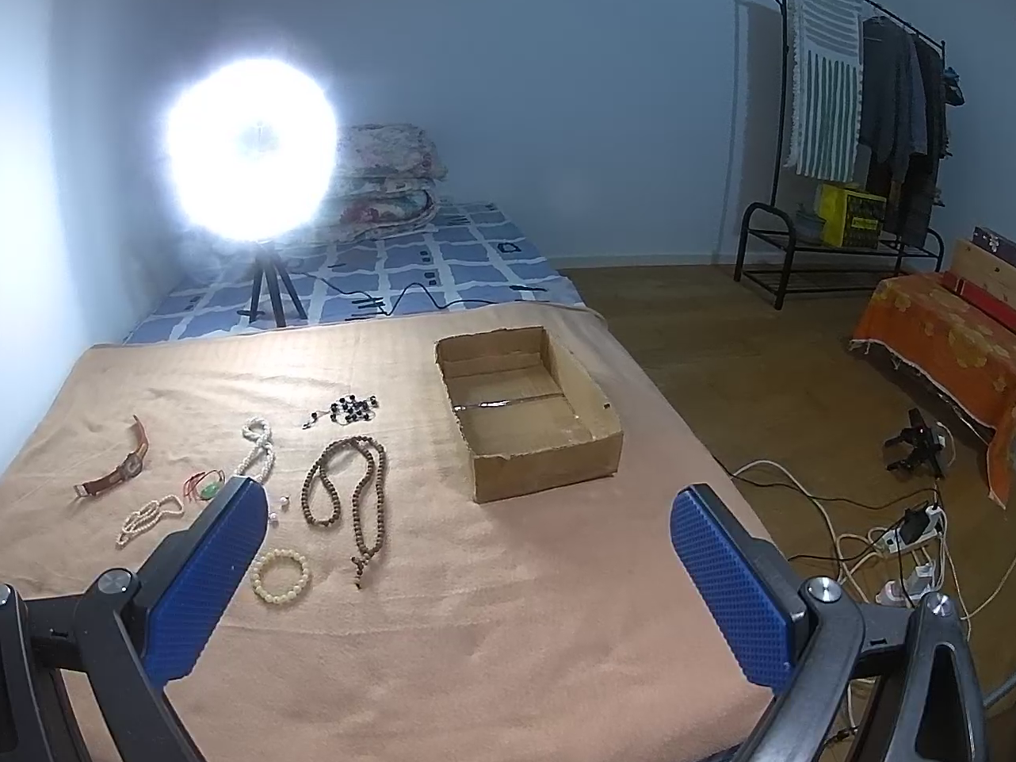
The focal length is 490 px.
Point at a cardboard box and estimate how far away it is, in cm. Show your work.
Location: (529, 415)
Edges: (457, 422), (601, 391)
Apparent size = √((601 - 457)² + (422 - 391)²) = 147 px
Real size ≈ 18.1 cm
Distance = focal length × real size / apparent size = 490 × 18.1 / 147 = 60.3 cm
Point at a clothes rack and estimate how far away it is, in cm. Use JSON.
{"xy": [858, 121], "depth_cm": 149.0}
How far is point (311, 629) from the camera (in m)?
0.348
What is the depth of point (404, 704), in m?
0.291
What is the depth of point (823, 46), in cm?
133.5
